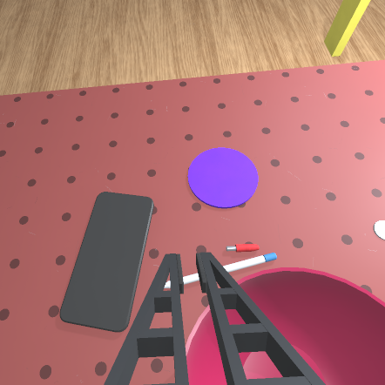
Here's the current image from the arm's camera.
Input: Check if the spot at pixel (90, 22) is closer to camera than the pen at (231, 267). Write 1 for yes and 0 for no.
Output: 0
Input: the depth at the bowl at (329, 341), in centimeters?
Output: 25.4 centimeters
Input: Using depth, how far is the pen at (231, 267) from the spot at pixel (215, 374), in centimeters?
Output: 10.0 centimeters
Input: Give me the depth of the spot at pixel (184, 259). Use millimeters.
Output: 300 millimeters
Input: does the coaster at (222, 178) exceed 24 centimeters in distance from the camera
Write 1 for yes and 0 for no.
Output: 1
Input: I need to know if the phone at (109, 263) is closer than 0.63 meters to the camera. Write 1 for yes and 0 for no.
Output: 1
